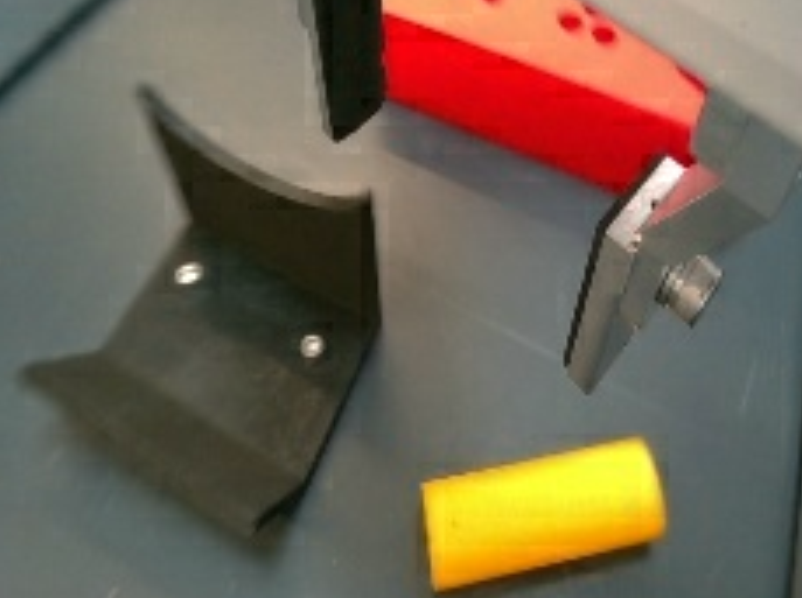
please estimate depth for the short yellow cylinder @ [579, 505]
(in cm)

22.6 centimeters.

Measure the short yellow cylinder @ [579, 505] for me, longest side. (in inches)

3.9 inches.

